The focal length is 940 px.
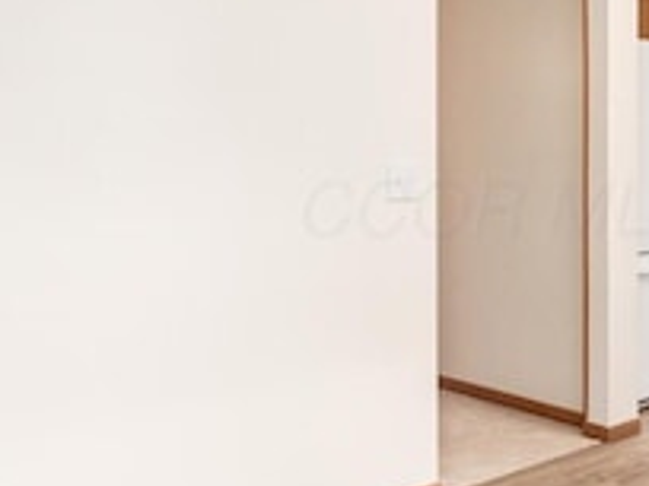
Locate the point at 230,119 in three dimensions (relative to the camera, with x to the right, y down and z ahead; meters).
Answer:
(-0.25, -0.36, 2.82)

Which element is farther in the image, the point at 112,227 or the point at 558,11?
the point at 558,11

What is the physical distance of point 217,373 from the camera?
9.36ft

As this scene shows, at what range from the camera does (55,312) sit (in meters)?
2.59

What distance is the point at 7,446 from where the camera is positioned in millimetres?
2553

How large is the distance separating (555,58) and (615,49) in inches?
14.5

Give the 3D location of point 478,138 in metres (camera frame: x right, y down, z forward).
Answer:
(0.78, -0.52, 4.57)

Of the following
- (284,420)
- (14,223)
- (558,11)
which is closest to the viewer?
(14,223)

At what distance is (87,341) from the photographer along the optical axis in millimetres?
2639

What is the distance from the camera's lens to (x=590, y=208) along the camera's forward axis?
392 cm

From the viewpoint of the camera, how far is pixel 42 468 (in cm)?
260

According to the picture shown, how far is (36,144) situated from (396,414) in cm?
146

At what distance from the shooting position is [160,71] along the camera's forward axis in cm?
270

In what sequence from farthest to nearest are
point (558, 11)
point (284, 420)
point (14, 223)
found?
point (558, 11), point (284, 420), point (14, 223)

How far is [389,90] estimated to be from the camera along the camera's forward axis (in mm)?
3122

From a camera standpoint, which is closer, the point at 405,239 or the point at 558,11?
the point at 405,239

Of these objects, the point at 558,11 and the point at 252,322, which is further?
the point at 558,11

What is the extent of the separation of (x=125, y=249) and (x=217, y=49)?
0.63 m

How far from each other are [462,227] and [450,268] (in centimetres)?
24

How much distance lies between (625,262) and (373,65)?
1.55 metres

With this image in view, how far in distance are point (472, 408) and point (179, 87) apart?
2460mm

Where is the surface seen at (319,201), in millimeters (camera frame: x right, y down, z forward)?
(1, -133, 3006)

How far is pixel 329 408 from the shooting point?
3.08 meters
